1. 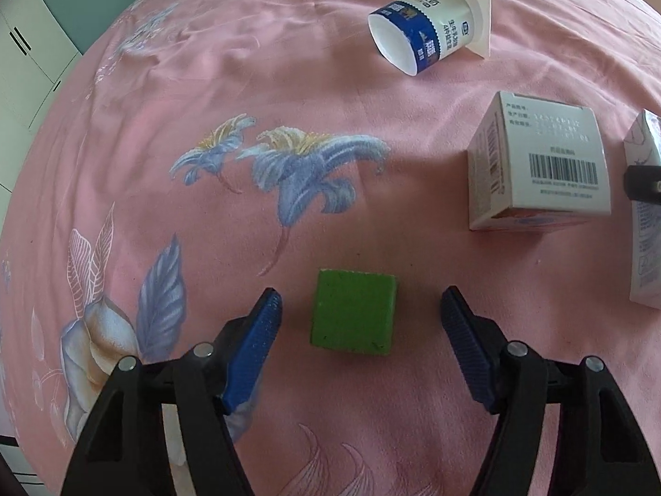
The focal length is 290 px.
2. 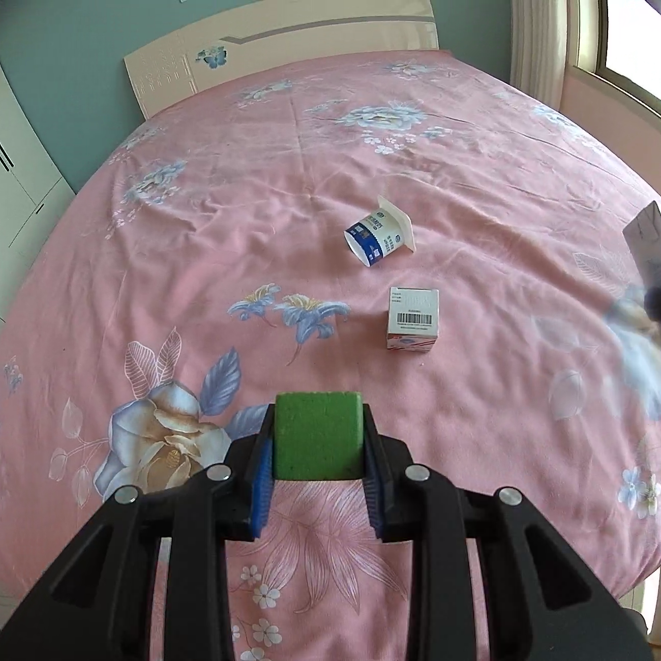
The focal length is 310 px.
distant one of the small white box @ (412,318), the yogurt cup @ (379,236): The yogurt cup
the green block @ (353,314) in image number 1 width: 29mm
